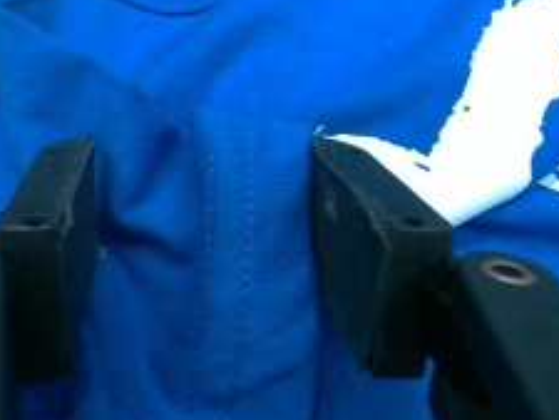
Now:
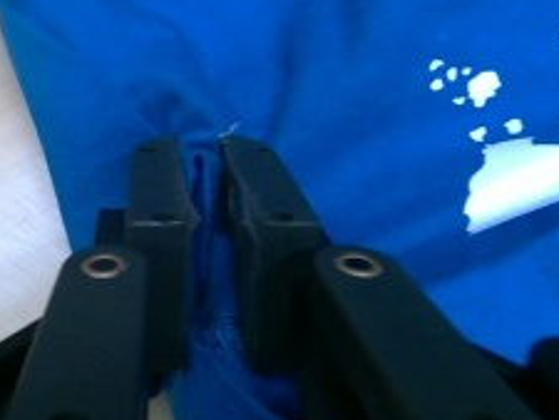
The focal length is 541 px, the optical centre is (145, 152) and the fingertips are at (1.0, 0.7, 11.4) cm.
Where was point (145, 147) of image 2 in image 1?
[51, 149]
